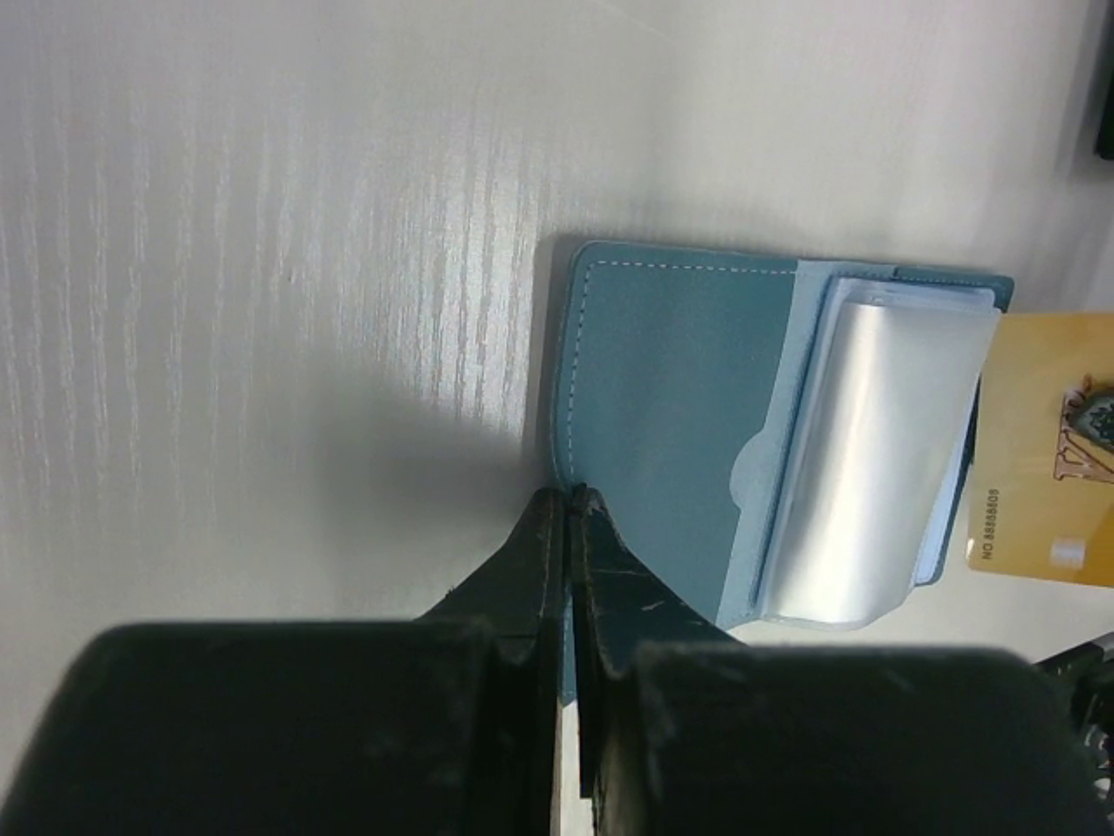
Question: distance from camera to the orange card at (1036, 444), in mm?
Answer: 202 millimeters

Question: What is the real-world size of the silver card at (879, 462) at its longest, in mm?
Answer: 96 millimeters

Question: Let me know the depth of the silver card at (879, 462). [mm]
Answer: 182 millimeters

